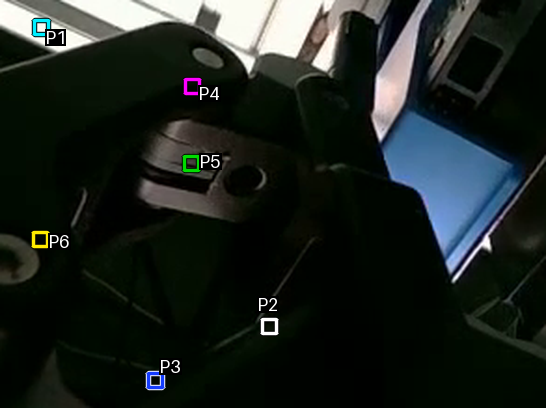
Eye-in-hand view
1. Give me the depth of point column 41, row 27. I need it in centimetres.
29.3
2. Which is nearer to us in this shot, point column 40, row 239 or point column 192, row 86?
point column 40, row 239
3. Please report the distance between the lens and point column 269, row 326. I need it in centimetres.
8.3
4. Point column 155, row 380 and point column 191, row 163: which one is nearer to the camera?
point column 155, row 380
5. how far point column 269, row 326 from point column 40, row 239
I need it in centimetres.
2.6
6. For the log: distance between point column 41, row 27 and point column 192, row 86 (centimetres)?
21.2
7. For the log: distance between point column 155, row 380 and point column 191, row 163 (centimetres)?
4.1
